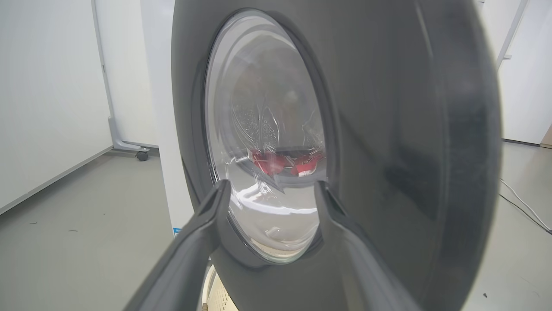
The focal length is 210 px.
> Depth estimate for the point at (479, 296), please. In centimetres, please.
63.9 centimetres
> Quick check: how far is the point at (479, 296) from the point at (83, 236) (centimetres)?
123.1 centimetres
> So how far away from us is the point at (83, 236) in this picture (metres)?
0.583 metres
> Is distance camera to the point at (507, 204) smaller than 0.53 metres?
No
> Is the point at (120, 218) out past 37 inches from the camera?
No
